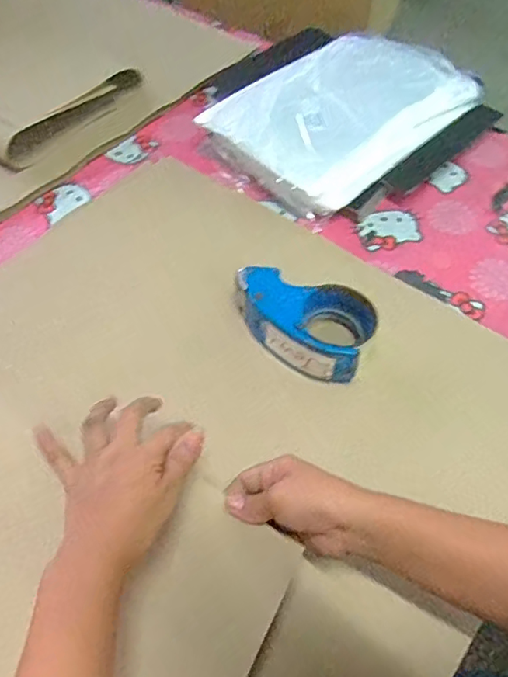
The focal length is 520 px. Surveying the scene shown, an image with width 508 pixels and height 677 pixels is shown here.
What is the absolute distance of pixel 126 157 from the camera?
77.5 centimetres

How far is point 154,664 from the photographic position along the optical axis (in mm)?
357

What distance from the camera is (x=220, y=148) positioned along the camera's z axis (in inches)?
28.33

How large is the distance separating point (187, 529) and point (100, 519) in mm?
82

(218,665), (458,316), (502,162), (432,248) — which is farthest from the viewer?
(502,162)

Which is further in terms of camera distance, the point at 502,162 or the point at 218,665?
the point at 502,162

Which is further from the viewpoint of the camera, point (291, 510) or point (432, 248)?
point (432, 248)

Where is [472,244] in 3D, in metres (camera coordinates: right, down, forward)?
(0.279, -0.119, 0.667)

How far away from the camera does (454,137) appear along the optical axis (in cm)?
74.3

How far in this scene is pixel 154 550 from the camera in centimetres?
39.2

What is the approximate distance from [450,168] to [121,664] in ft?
2.32

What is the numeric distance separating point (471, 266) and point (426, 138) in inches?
8.48

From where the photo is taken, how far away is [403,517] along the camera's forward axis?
37.1cm

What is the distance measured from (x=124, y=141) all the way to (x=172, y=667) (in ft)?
2.31

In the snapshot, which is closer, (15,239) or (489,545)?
(489,545)

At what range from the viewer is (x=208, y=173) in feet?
2.38

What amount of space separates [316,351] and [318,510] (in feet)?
0.56

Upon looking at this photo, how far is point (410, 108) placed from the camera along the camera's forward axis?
75.3 centimetres

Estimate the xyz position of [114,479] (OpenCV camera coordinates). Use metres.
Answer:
(-0.099, 0.100, 0.373)

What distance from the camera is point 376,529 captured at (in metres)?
0.37

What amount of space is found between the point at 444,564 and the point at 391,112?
23.93 inches

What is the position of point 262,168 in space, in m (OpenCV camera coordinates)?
(0.011, -0.221, 0.680)

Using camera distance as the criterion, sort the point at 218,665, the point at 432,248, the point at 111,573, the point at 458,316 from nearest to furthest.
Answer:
the point at 111,573
the point at 218,665
the point at 458,316
the point at 432,248
